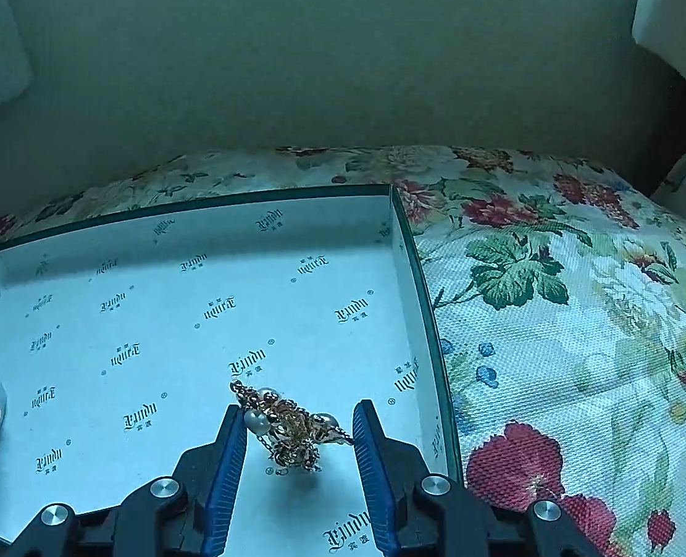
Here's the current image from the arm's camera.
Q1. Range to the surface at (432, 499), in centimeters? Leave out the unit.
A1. 6.9

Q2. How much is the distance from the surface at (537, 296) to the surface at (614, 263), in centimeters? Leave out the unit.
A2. 9.0

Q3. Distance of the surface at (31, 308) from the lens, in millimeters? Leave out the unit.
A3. 212

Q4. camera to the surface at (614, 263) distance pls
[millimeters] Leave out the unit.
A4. 227

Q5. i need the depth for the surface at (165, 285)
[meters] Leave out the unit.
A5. 0.219

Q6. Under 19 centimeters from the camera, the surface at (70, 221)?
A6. no

